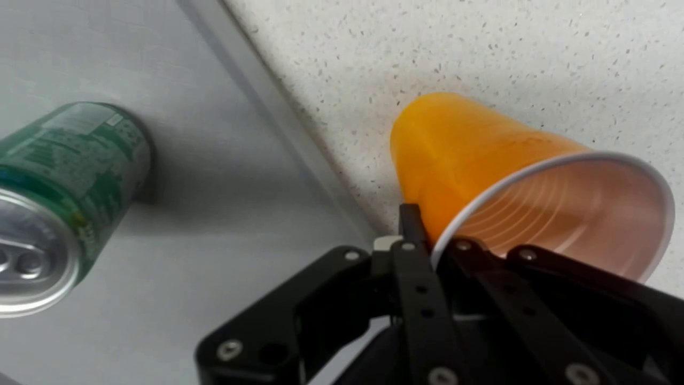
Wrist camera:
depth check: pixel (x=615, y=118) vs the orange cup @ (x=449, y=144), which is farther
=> pixel (x=615, y=118)
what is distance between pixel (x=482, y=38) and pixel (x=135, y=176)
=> about 209 millimetres
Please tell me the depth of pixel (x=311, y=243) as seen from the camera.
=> about 273 millimetres
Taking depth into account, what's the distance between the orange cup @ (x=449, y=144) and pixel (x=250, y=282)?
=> about 183 millimetres
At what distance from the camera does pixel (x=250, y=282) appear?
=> about 280 millimetres
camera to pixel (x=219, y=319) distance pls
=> about 290 millimetres
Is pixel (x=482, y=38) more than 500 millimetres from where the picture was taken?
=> no
